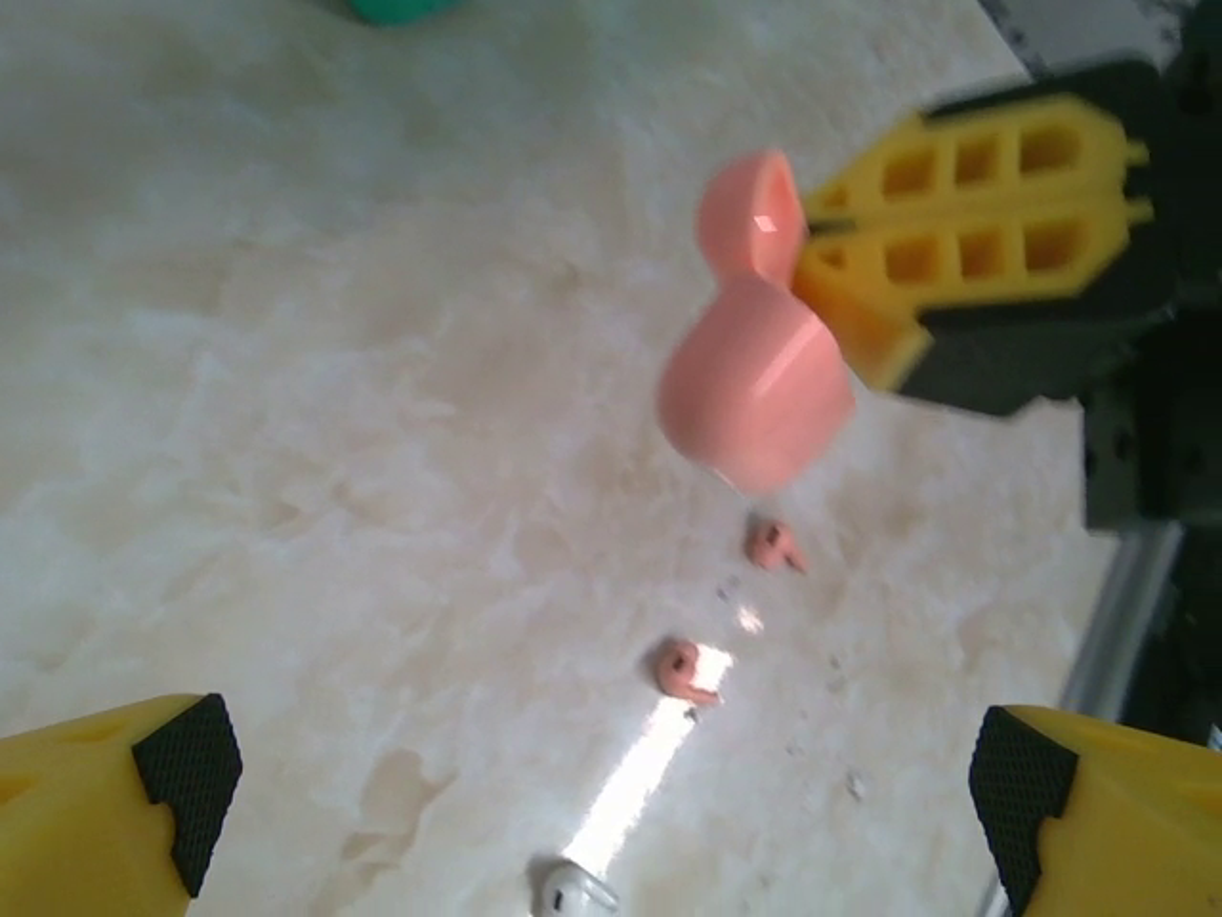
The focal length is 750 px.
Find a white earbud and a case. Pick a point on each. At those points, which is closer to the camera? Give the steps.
White earbud: at (568, 889), depth ≈ 27.2 cm
Case: at (755, 373), depth ≈ 11.8 cm
Depths: 11.8 < 27.2
Answer: case
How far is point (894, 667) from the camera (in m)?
0.372
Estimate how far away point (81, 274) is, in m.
0.245
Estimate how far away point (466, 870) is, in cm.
26.9
